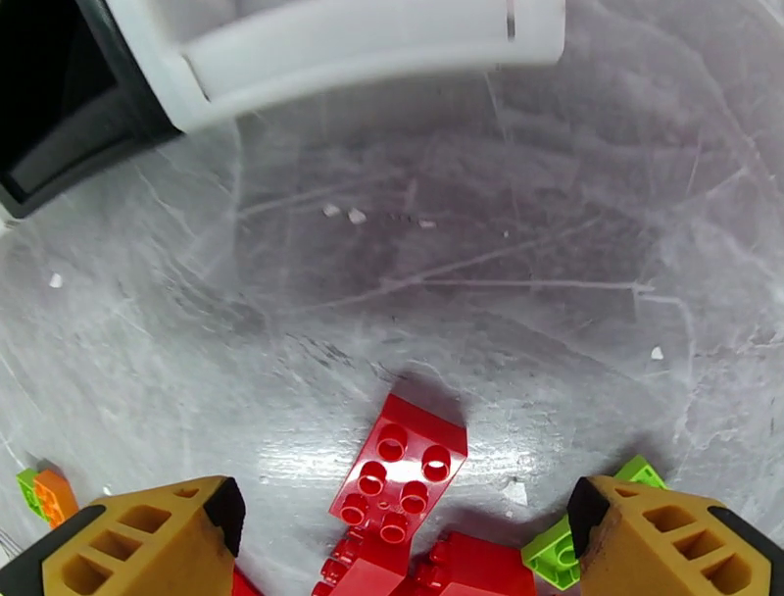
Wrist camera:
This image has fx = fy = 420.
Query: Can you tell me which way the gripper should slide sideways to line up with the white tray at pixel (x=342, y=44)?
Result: left
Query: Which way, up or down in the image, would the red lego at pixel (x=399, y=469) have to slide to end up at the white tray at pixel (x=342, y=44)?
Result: up
